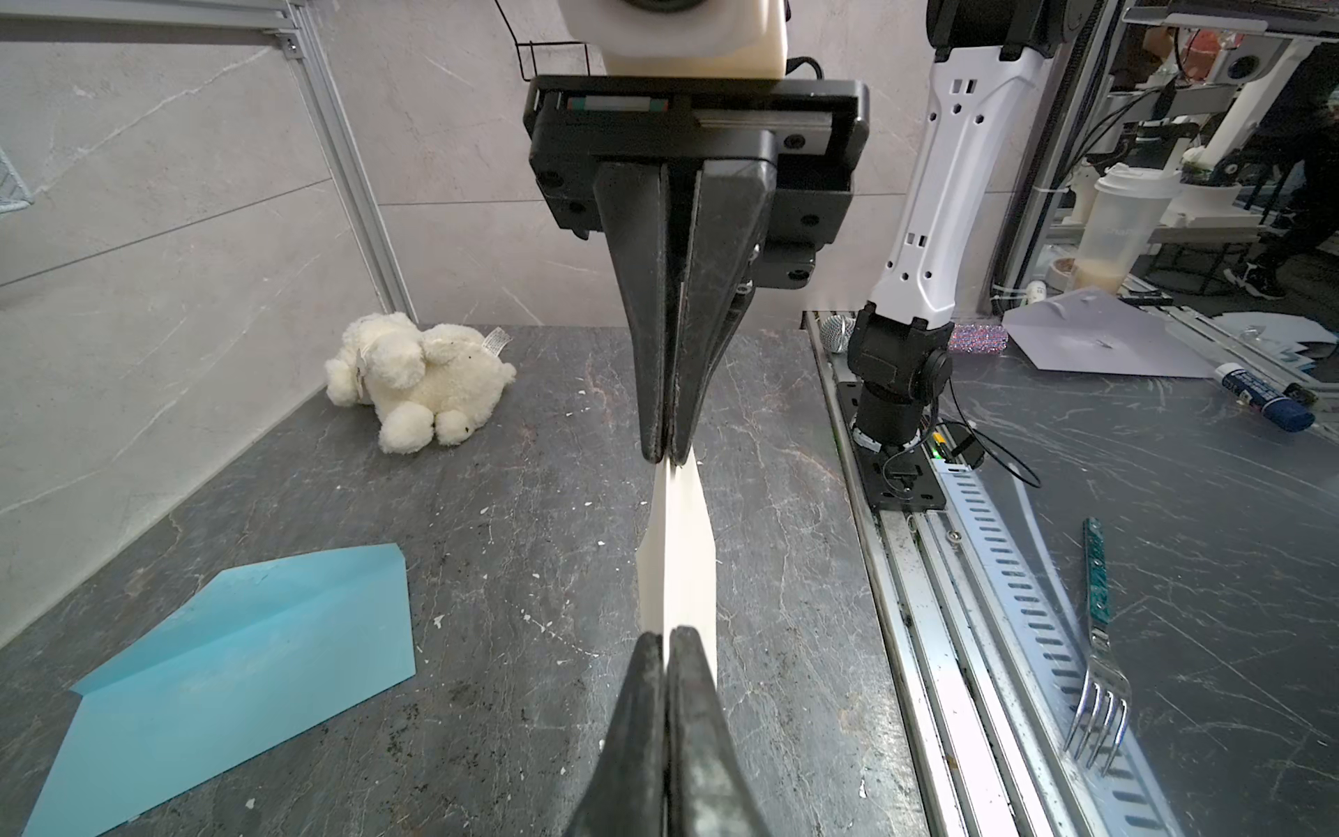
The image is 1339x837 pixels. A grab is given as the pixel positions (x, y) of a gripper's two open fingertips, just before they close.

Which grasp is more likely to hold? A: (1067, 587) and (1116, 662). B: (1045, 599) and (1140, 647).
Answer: B

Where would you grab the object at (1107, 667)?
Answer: [[1062, 606], [1119, 633]]

